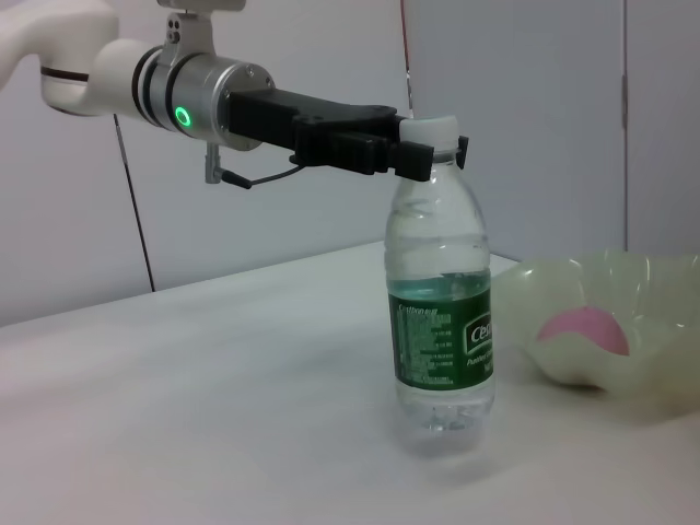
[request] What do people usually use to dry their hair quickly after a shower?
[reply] A hair dryer
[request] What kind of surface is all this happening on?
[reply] It is happening on a smooth white tabletop.
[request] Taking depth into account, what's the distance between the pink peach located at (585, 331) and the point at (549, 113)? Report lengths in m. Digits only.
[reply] 0.307
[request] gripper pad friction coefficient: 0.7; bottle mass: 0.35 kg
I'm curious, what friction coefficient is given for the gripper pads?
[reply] 0.7
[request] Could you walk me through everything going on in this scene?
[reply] A white and silver robot arm with a black gripper reaches in from the left and holds a clear plastic bottle with a green label near its white cap. To the right is a pale green, wavy-edged bowl with a rounded pink object inside. Everything is set against plain, light-coloured panels.
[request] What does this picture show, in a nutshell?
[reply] A robot gripper is holding a partly filled water bottle by its neck, beside a pale bowl containing something pink.
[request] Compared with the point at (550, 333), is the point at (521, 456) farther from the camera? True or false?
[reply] false
